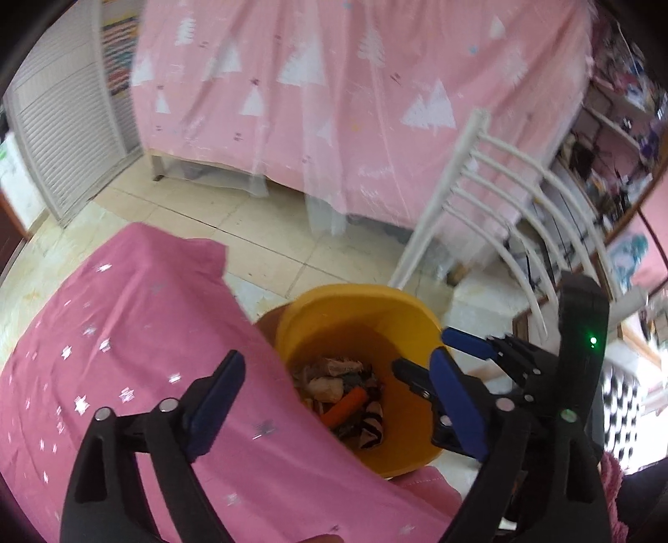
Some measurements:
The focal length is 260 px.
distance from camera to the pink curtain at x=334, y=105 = 30.0 in
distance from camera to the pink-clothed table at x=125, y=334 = 5.5 in
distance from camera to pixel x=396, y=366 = 7.0 in
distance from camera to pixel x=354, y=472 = 4.8 in
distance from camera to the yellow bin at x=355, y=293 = 12.3 in
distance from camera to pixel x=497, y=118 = 23.4 in
